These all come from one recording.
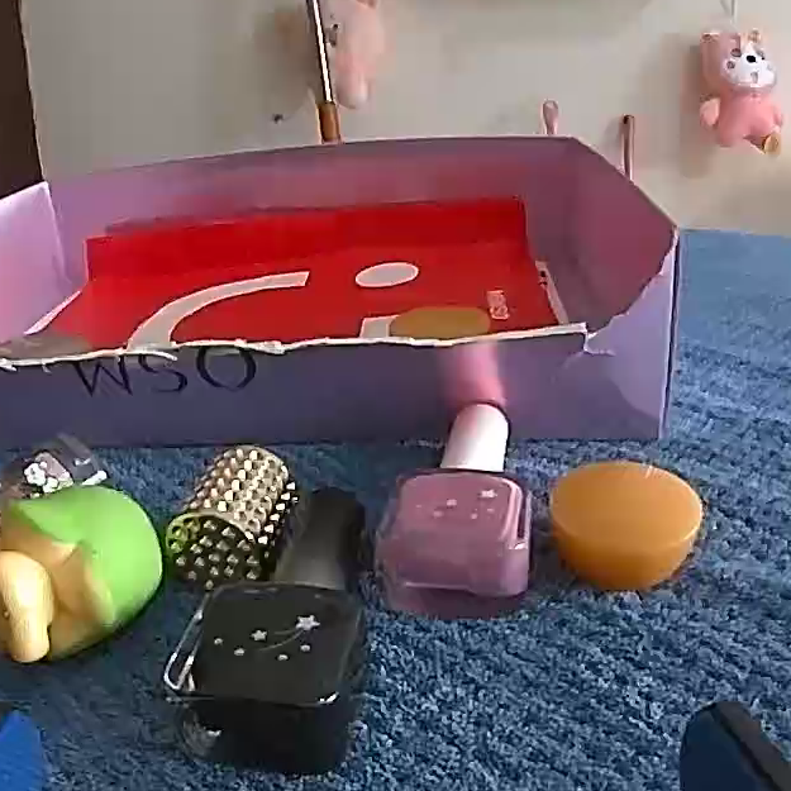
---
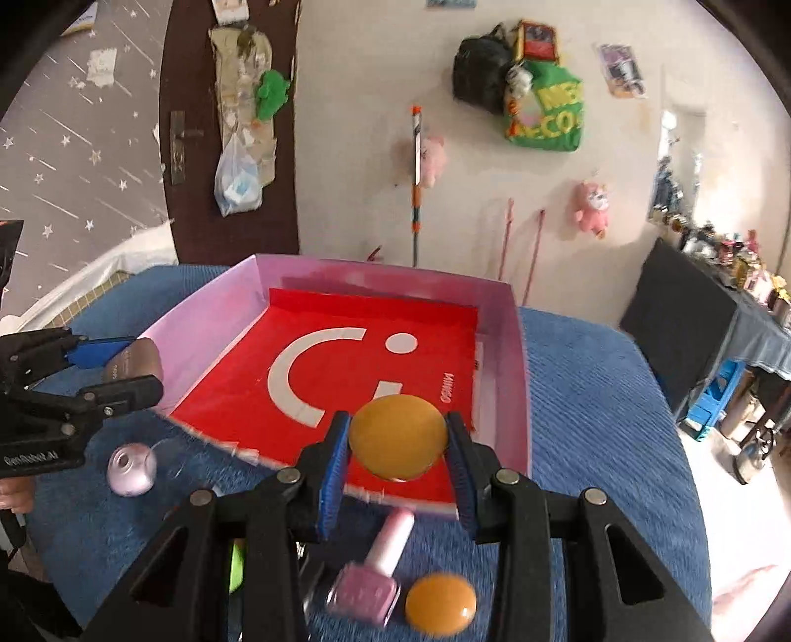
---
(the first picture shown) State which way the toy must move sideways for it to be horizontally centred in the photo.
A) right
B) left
A) right
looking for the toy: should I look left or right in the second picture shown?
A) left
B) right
B) right
